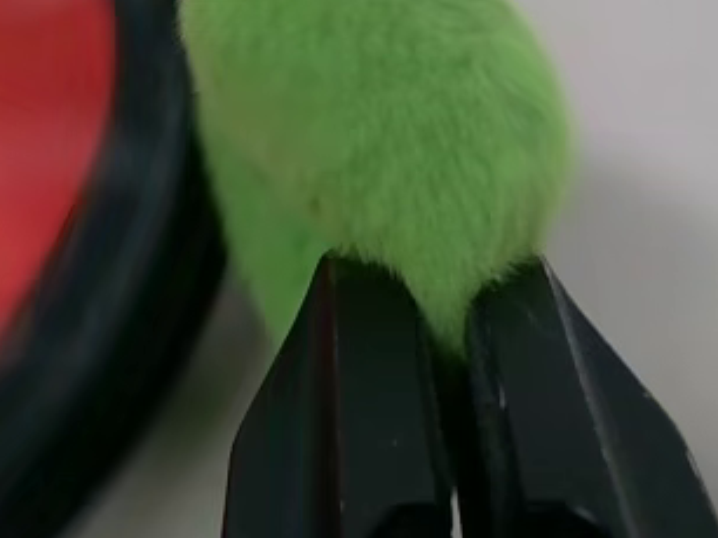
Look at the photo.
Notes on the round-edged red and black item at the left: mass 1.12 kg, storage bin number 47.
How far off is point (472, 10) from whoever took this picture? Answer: 84 millimeters
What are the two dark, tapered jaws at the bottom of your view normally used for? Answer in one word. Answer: Gripping
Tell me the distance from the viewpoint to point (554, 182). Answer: 83 millimeters
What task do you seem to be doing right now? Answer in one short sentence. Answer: I seem to be picking up or moving a fuzzy green object.
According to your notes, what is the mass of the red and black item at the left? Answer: 1.12 kg
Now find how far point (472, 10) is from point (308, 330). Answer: 33 millimeters
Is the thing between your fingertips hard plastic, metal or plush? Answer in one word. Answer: Plush
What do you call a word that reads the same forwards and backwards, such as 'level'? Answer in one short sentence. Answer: A word that reads the same both ways is called a palindrome.
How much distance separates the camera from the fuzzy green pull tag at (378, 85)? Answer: 82 millimeters
